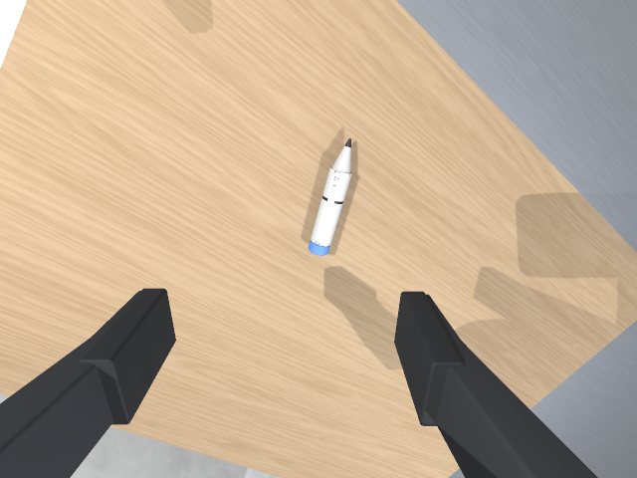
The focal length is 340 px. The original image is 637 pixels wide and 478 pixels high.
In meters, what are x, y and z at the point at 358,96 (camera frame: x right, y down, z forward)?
(0.026, -0.093, 0.220)

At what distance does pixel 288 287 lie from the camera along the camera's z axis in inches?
10.74

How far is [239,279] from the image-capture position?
0.864ft

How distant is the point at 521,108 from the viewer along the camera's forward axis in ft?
0.78

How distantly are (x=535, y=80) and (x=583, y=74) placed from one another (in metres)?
0.04

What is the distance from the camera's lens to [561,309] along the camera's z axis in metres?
0.33

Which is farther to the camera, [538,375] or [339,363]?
[538,375]

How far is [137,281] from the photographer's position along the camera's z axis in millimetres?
252

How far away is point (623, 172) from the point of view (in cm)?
27.2

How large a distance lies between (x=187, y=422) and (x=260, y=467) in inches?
4.07

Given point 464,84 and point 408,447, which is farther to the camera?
point 408,447

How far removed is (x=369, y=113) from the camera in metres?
0.23

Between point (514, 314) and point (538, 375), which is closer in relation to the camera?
point (514, 314)

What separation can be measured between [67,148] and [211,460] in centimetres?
56.2

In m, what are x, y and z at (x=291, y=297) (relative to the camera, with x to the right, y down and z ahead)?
(-0.023, 0.048, 0.277)

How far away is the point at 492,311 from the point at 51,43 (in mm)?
380

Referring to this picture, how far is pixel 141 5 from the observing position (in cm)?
18.5

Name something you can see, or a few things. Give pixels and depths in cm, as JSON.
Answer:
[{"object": "marker", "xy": [331, 202], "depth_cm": 23.1}]
